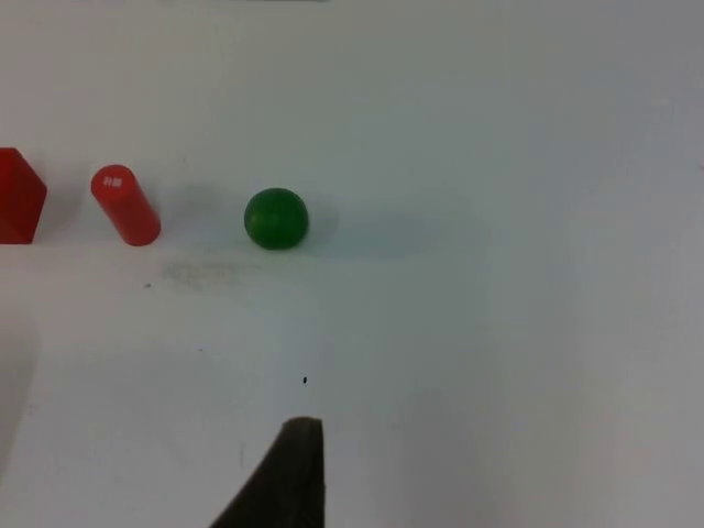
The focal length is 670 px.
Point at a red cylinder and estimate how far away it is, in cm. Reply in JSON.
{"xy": [116, 189], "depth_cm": 43.4}
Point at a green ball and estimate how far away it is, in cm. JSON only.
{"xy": [275, 213], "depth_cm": 45.0}
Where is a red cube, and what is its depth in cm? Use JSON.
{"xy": [23, 191], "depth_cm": 47.6}
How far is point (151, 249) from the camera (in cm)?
48.4
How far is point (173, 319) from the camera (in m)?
0.457
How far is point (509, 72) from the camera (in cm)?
55.4
